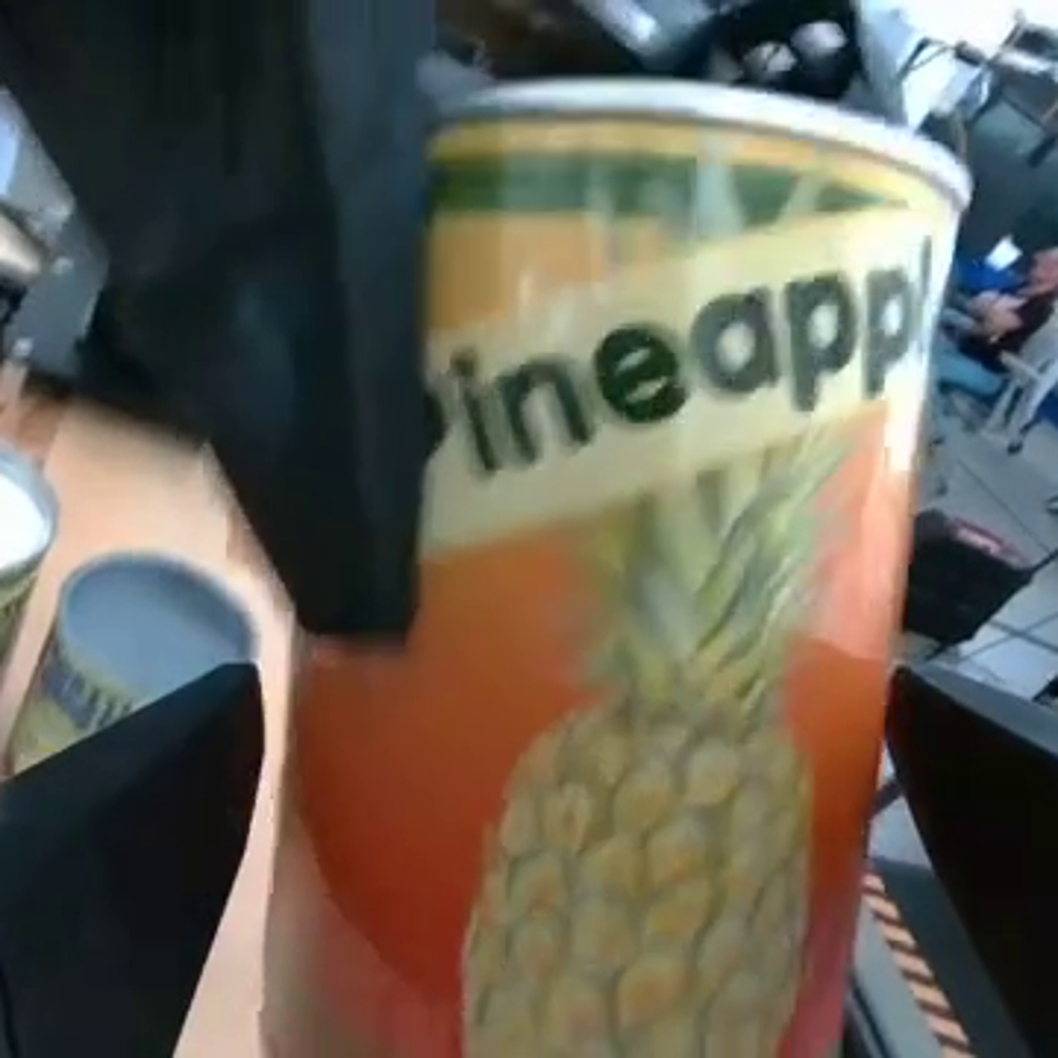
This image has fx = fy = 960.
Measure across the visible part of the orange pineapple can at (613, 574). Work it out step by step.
Actual size ≈ 4.4 cm
Edge pixels: (421, 544), (897, 619)
Size in pixels = sqrt((897 - 421)^2 + (619 - 544)^2) = 482 px
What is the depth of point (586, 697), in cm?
7.9
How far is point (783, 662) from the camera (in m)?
0.08
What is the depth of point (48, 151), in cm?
8.1
